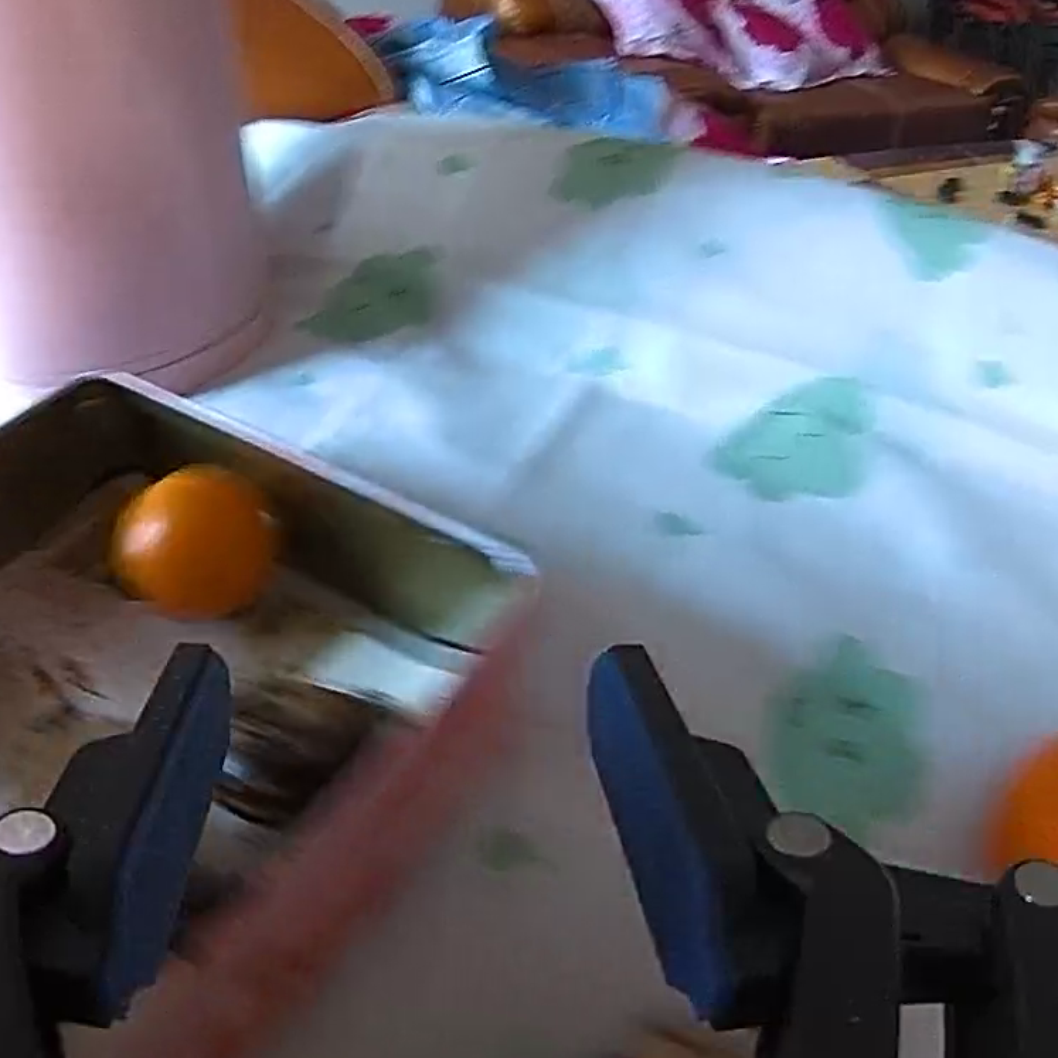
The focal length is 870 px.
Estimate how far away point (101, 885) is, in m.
0.070
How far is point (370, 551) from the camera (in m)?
0.209
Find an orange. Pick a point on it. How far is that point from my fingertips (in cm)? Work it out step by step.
Where the fingertips would meet: at (411, 680), depth ≈ 12.9 cm
Orange: at (193, 548), depth ≈ 20.6 cm
Forward = object depth − fingertip depth = 20.6 − 12.9 = 7.7 cm
Right of the fingertips ≈ -5.2 cm
Down from the fingertips ≈ -1.0 cm
Distance = √(forward² + right² + down²) = √(7.7² + (-5.2)² + (-1.0)²) = 9.3 cm
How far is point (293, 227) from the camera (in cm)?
38.5
